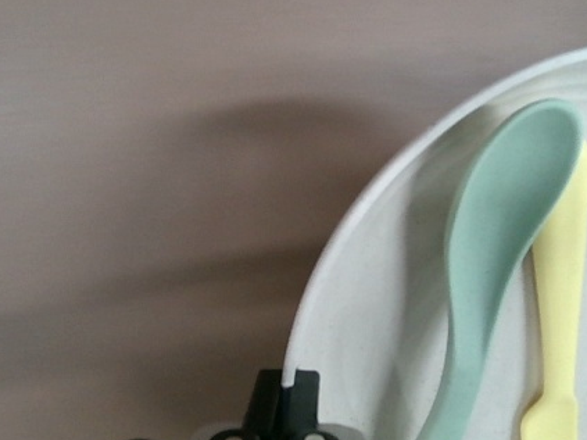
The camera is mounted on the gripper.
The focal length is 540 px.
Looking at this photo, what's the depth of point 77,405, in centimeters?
Somewhere near 26.2 cm.
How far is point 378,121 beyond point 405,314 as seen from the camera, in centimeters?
Just about 9.2 cm.
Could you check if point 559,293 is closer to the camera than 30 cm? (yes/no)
yes
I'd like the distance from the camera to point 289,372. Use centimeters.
The camera is 15.0 cm from point 289,372.
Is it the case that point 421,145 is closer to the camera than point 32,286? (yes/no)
yes
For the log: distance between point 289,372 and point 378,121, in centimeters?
Approximately 15.7 cm.
